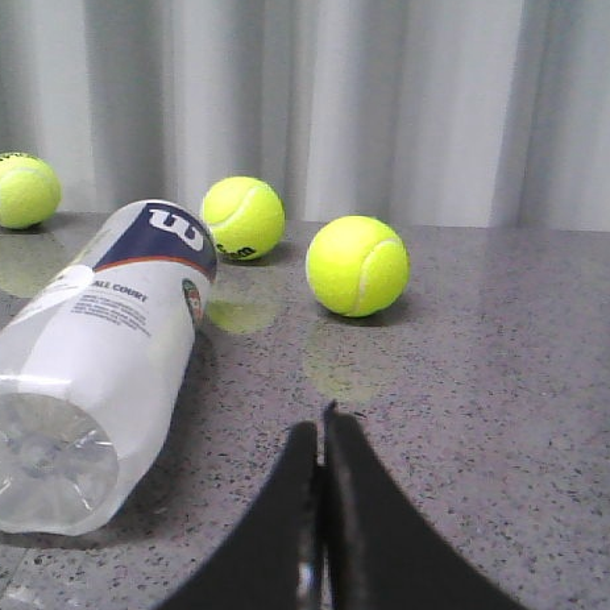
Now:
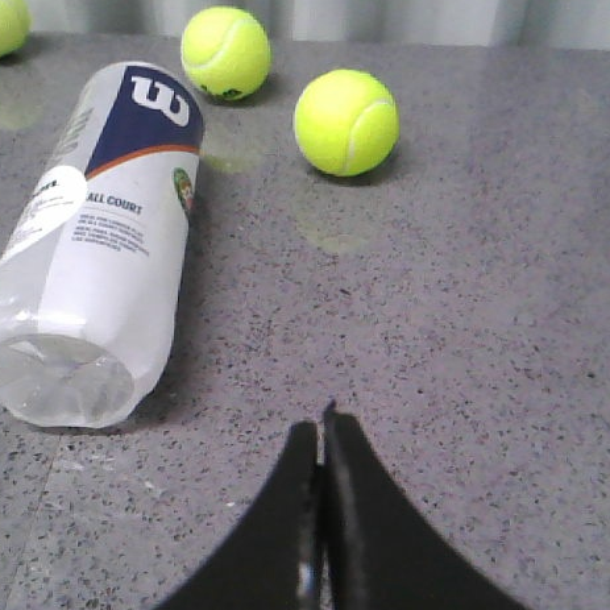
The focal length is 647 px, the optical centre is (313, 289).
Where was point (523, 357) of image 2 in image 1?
[565, 480]
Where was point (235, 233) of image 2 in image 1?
[243, 362]
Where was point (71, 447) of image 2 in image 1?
[38, 561]
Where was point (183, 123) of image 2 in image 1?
[197, 248]
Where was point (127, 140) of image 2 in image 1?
[139, 249]
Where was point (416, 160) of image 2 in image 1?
[428, 307]
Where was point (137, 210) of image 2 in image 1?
[142, 298]
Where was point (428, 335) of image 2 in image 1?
[455, 456]
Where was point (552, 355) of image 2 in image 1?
[597, 477]
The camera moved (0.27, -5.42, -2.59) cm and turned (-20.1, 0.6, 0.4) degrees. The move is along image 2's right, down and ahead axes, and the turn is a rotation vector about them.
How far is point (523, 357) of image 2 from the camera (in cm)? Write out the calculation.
Same point in image 1: (565, 480)
Lens distortion: small
Corrected for the turn = (565, 480) rotated by (20.1, -0.6, -0.4) degrees = (548, 246)
Disparity in y = 246 - 357 = -111 px
Pixels from centre = 246 - 289 = -43 px
Depth = (focal length × move down - pixels from centre × move ahead) / disparity = (647 × (-5.42) - (-43) × (-2.59)) / (-111) = (-3506.74 - 111.37) / (-111) = -3618.11 / (-111) = 32.6 cm
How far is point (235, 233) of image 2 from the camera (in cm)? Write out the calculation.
Same point in image 1: (243, 362)
Lens distortion: small
Corrected for the turn = (243, 362) rotated by (20.1, -0.6, -0.4) degrees = (234, 132)
Disparity in y = 132 - 233 = -101 px
Pixels from centre = 132 - 289 = -157 px
Depth = (focal length × move down - pixels from centre × move ahead) / disparity = (647 × (-5.42) - (-157) × (-2.59)) / (-101) = (-3506.74 - 406.63) / (-101) = -3913.37 / (-101) = 38.7 cm
